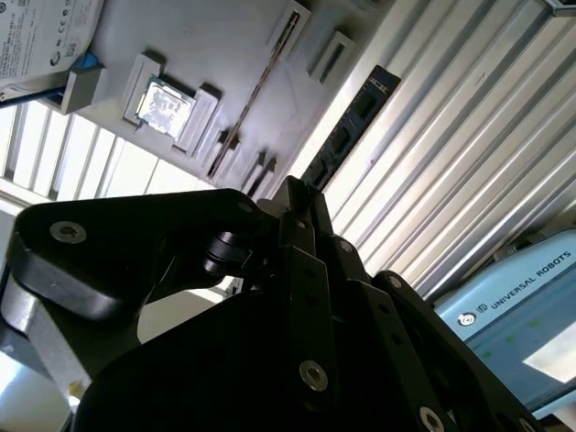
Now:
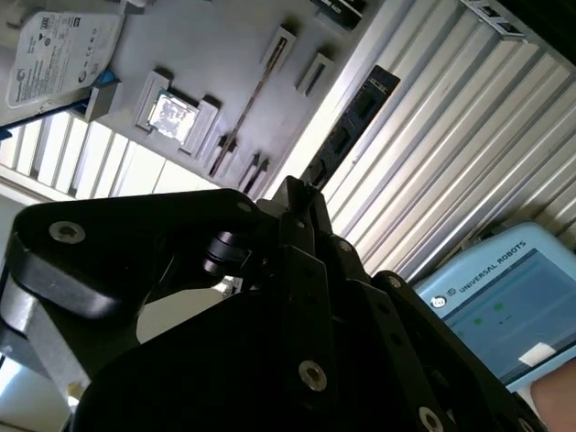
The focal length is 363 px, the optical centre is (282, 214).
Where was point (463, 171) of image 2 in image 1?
[498, 171]
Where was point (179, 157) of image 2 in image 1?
[172, 155]
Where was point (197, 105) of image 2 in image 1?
[193, 95]
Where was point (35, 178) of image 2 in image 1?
[10, 179]
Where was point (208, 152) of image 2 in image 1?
[206, 150]
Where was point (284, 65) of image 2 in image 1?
[295, 47]
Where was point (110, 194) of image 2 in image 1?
[97, 196]
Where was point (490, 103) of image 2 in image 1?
[533, 92]
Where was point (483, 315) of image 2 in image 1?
[515, 334]
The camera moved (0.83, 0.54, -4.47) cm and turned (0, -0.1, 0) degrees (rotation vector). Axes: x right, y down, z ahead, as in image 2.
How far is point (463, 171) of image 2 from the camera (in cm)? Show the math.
Match in image 1: (498, 171)
Lens distortion: small
Without the rotation = (498, 171) rotated by (0, 0.1, 0) degrees = (499, 171)
Shift in x = 499 - 463 = 36 px
Pixels from centre = 499 - 282 = 217 px
Depth = (focal length * move right - pixels from centre * move ahead) / shift = (363 * 0.83 - 217 * (-4.47)) / 36 = (301.29 - (-969.99)) / 36 = 1271.28 / 36 = 35.3 cm
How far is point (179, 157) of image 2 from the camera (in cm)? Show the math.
Match in image 1: (172, 155)
Lens distortion: small
Without the rotation = (172, 155) rotated by (0, 0.1, 0) degrees = (173, 155)
Shift in x = 173 - 179 = -6 px, too small to triangulate
Estimated depth ~ 34.9 cm
